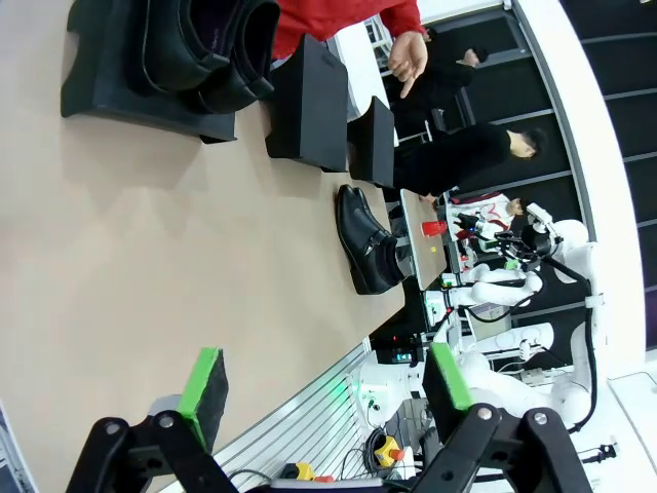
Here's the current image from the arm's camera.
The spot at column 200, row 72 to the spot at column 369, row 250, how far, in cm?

about 60.6 centimeters

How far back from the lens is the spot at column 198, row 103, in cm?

about 38.8 centimeters

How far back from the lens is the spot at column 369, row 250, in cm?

about 84.3 centimeters

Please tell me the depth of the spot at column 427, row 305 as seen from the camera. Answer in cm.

about 205.8 centimeters

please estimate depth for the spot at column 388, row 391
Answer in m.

about 1.030 meters

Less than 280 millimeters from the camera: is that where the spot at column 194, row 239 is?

no

